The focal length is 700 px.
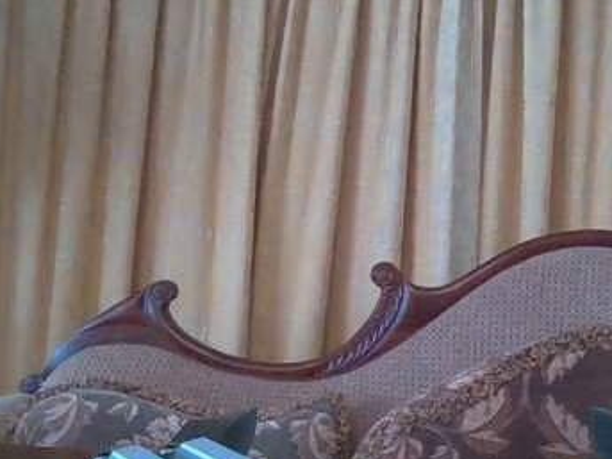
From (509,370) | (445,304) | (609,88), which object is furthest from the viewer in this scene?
(609,88)

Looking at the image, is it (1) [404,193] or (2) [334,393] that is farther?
(1) [404,193]

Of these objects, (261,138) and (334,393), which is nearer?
(334,393)

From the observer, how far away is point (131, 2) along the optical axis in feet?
8.05

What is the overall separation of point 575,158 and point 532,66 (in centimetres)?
32.1

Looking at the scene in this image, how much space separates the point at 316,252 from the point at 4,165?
3.648 ft

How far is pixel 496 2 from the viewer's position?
2234mm

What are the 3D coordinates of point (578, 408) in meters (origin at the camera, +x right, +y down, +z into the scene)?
(0.532, 0.349, 1.298)

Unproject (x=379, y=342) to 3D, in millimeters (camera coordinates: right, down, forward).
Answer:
(181, 275, 1692)

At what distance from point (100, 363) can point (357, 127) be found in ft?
3.53

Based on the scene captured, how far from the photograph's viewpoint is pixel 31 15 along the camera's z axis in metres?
2.51

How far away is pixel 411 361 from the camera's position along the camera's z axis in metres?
1.63

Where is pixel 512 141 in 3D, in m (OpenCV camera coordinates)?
(0.663, -0.281, 2.190)

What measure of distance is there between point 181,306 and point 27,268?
0.55 m

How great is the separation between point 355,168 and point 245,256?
0.45 m

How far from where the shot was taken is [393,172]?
2.22m

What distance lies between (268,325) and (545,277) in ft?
3.33

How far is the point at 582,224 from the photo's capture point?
2.14 metres

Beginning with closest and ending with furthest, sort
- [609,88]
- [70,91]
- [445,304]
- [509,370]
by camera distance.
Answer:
[509,370] < [445,304] < [609,88] < [70,91]

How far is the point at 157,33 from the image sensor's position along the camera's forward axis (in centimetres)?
243.5

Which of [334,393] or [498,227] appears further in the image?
[498,227]

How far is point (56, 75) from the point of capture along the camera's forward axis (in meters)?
2.48

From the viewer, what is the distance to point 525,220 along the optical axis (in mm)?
2156
